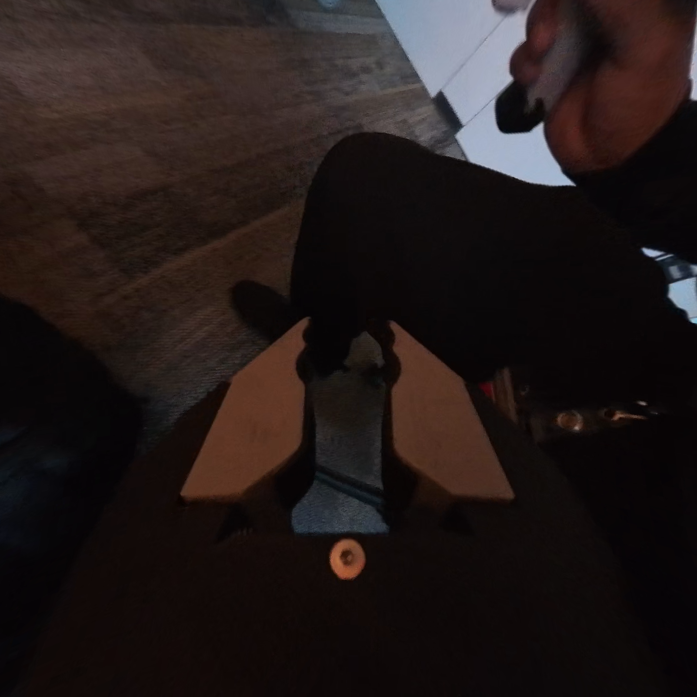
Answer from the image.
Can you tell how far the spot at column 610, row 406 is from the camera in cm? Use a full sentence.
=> In this image, the depth of the spot at column 610, row 406 is roughly 19.2 cm.
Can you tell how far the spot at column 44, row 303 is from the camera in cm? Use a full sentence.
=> In this image, the depth of the spot at column 44, row 303 is roughly 49.3 cm.
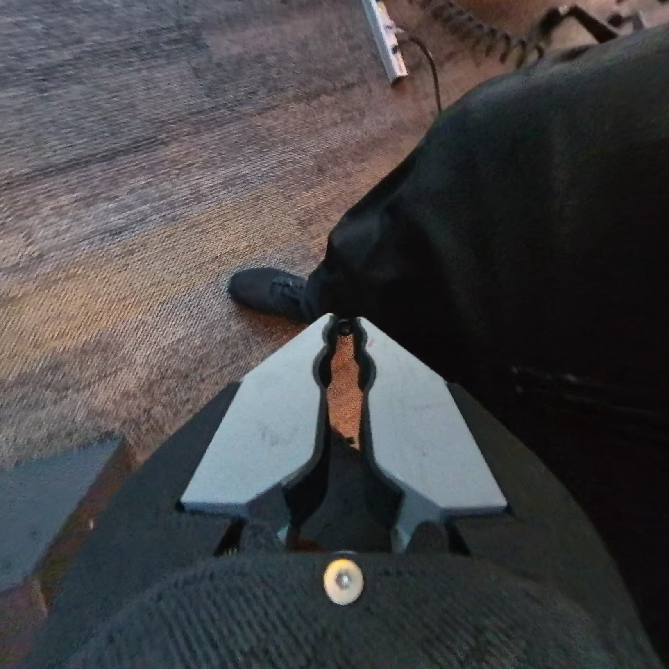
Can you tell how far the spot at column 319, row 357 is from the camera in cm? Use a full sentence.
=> In this image, the depth of the spot at column 319, row 357 is roughly 10.6 cm.
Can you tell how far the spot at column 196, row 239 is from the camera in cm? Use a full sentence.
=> In this image, the depth of the spot at column 196, row 239 is roughly 75.4 cm.
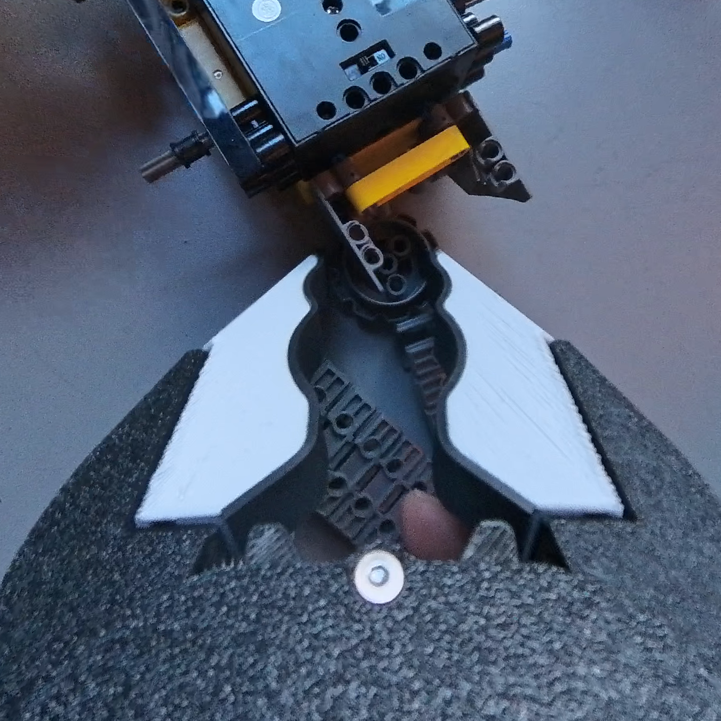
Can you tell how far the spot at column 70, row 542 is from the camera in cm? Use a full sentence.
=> In this image, the depth of the spot at column 70, row 542 is roughly 6.5 cm.
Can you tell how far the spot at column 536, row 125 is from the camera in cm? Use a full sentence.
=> In this image, the depth of the spot at column 536, row 125 is roughly 15.6 cm.
